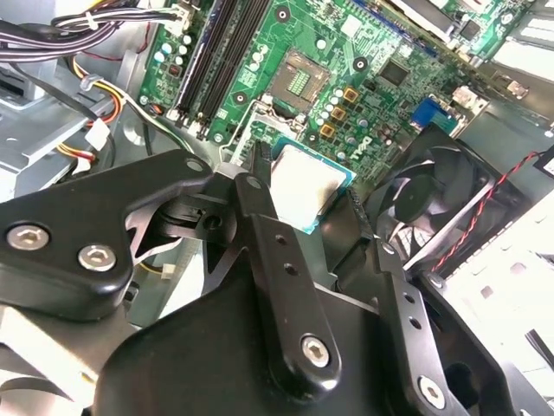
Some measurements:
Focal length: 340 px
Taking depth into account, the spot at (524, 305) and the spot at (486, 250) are 0.350 meters apart.
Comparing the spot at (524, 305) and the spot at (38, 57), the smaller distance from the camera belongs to the spot at (38, 57).
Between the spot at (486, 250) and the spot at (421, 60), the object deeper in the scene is the spot at (421, 60).
